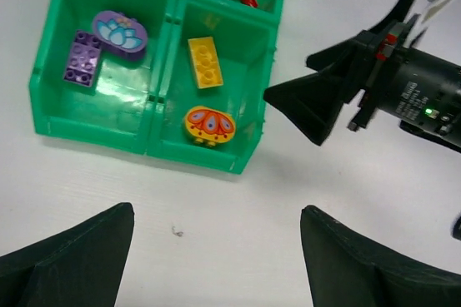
Q1. Using column numbers that increase to the right, is the column of the purple brick near (82, 56) the smaller number compared with the yellow brick near (206, 61)?
[A] yes
[B] no
A1. [A]

Q2. After releasing the yellow brick near (206, 61), which way in the camera image should the wrist move to get to the purple brick near (82, 56), left or right?
[A] right
[B] left
A2. [B]

